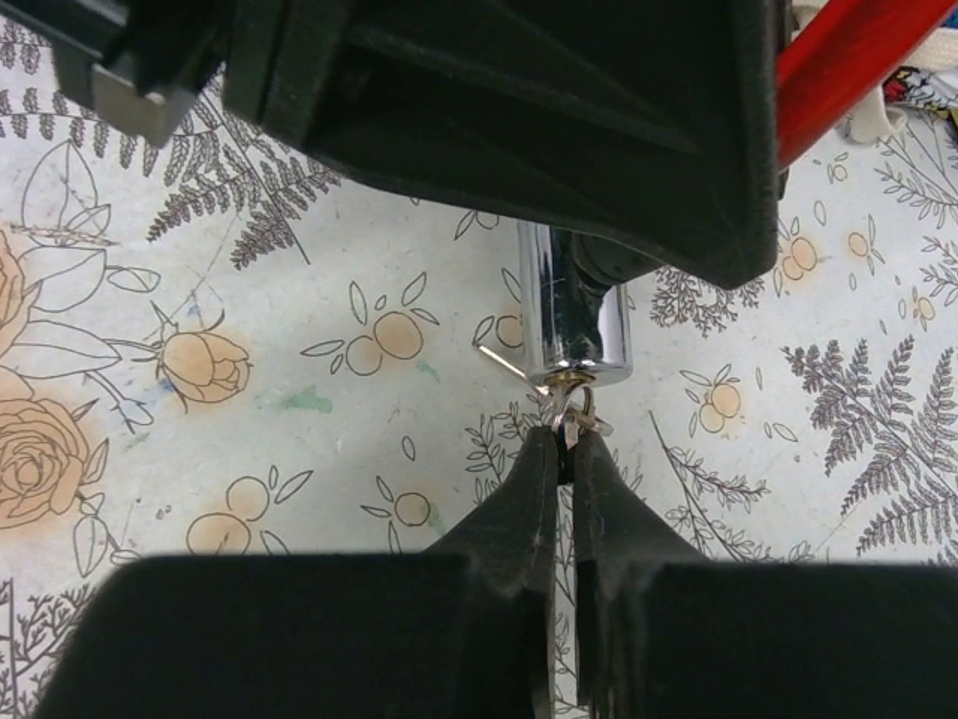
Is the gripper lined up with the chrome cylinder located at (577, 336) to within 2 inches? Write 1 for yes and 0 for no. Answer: 1
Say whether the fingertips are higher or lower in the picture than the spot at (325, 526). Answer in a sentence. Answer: The fingertips are higher in the picture.
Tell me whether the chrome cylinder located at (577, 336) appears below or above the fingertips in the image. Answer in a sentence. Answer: In the image, the chrome cylinder located at (577, 336) is above the fingertips.
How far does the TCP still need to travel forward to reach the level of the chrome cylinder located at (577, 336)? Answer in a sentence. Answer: The forward offset of the chrome cylinder located at (577, 336) from the gripper's fingertips along the gripper's pointing direction is 10 millimetres.
